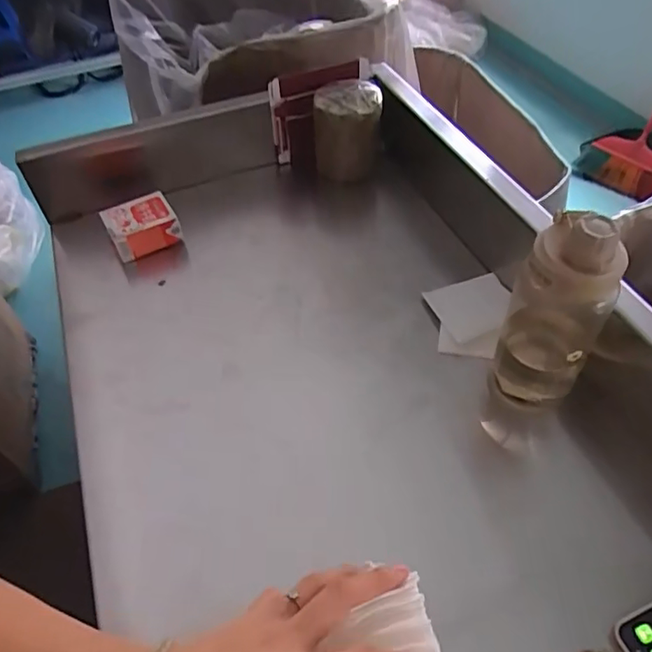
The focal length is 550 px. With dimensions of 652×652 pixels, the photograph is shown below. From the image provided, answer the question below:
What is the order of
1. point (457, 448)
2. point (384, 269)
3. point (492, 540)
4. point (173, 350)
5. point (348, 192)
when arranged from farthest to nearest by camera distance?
point (348, 192), point (384, 269), point (173, 350), point (457, 448), point (492, 540)

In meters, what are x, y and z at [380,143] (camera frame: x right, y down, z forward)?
(0.086, -0.286, 0.856)

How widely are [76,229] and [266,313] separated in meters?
0.331

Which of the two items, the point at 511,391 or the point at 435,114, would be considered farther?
the point at 435,114

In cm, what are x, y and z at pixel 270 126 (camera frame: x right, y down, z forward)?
(-8.4, -29.9, 82.1)

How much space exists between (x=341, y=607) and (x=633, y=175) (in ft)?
7.296

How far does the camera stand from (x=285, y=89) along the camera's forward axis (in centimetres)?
81.1

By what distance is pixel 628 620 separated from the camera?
1.357 feet

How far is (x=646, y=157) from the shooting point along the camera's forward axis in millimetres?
2003

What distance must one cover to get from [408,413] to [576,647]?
235mm

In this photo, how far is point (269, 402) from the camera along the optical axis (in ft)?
1.896

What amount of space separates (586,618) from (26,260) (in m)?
2.044

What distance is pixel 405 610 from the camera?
1.162 feet

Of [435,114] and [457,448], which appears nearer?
[457,448]

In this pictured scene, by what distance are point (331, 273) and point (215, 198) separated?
9.57 inches

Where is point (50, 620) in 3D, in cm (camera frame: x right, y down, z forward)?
(-16.1, 17.2, 31.9)

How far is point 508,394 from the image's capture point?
0.556m

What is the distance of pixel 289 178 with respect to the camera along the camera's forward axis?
0.871 m

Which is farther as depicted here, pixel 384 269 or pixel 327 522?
pixel 384 269

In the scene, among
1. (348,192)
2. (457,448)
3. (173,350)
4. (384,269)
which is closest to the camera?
(457,448)

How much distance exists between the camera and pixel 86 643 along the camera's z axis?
0.302m

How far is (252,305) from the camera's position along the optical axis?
2.179 ft

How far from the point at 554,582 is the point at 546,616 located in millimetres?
29
